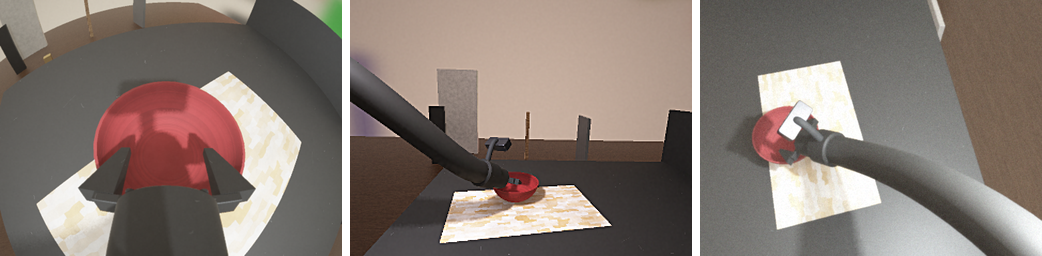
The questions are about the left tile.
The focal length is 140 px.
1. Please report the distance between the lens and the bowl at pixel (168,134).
I'd say 18.0 cm.
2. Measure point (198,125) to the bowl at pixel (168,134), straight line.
roughly 3.9 cm
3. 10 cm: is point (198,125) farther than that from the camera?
yes
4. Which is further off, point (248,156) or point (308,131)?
I'd go with point (308,131).
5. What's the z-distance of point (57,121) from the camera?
17.2 cm, roughly.
